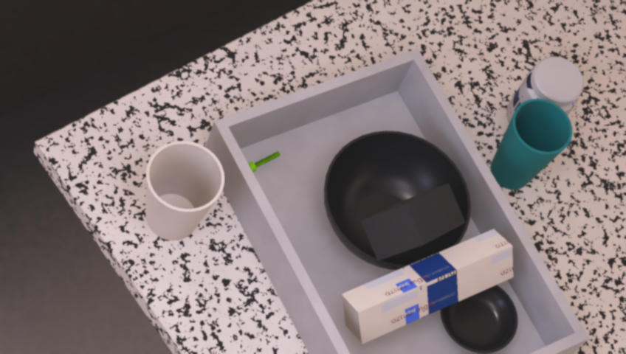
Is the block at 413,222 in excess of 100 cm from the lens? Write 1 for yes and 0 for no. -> 1
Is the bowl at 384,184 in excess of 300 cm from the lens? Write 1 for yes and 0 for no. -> 0
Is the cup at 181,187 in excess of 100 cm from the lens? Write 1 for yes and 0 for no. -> 1
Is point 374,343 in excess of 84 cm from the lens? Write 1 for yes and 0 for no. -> 1
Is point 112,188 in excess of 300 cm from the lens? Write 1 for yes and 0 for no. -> 0
